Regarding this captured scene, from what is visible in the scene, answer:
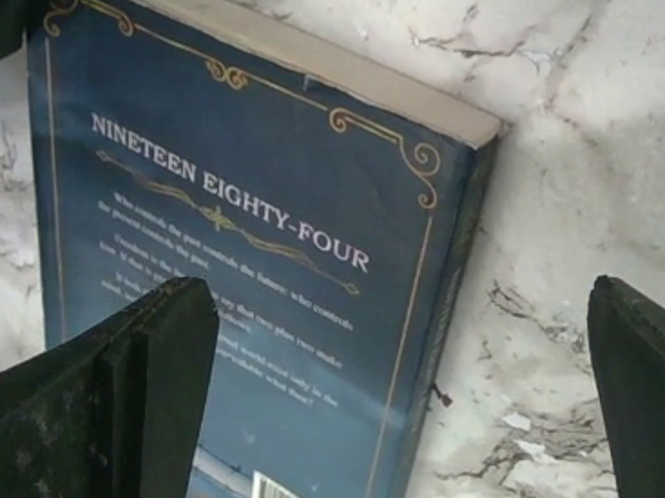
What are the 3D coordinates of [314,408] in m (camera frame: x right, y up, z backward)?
(-0.005, -0.050, -0.257)

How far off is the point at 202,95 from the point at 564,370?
0.407ft

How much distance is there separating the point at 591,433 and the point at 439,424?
53 mm

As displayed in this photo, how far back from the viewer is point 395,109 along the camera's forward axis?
0.185 metres

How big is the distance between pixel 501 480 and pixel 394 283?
3.16 inches

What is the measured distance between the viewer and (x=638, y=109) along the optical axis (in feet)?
0.539

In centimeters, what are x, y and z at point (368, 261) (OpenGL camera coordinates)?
(1.0, -0.3, -21.2)

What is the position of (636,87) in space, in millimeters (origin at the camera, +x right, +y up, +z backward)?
(66, 35, -162)

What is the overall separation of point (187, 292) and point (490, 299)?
0.102 meters

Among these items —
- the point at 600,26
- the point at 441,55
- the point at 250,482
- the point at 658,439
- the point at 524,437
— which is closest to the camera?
the point at 658,439

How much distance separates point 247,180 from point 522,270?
0.264 feet

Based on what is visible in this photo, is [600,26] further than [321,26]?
No

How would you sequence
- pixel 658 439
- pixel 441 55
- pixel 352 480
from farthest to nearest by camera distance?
pixel 352 480 > pixel 441 55 > pixel 658 439

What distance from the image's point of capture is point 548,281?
200mm

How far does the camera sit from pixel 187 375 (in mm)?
137

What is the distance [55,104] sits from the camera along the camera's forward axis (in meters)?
0.257

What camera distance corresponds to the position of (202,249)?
0.251 meters

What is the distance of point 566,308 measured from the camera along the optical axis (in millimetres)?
200

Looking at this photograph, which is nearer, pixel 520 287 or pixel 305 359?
pixel 520 287

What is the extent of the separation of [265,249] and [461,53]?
3.30 inches

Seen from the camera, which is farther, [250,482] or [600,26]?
[250,482]

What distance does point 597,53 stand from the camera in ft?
0.539

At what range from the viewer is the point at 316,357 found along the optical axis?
244mm
